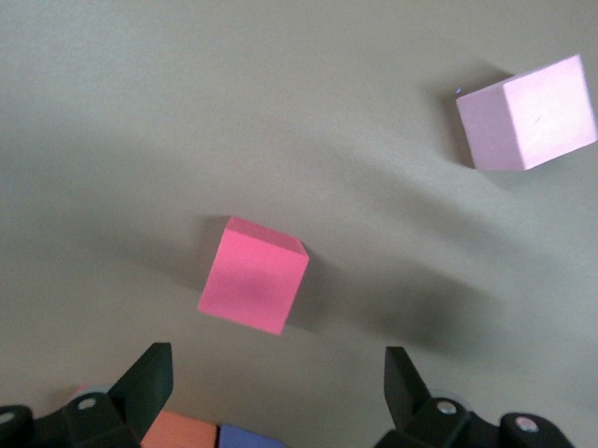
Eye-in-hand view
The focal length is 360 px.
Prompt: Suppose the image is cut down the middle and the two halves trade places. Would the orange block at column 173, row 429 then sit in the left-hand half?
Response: no

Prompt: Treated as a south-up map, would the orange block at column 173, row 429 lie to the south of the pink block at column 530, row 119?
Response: no

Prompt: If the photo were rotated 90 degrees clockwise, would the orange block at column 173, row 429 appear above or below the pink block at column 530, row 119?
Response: above

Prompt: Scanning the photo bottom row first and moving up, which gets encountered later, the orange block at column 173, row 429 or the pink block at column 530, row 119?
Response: the pink block

